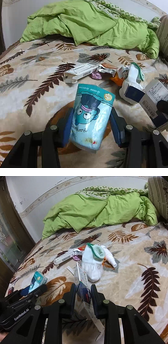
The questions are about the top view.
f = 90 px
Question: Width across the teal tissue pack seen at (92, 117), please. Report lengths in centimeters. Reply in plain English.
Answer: The breadth of the teal tissue pack seen at (92, 117) is about 4.1 cm.

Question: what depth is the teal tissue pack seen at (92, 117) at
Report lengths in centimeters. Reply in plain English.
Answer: The range from the camera to the teal tissue pack seen at (92, 117) is 9.5 cm.

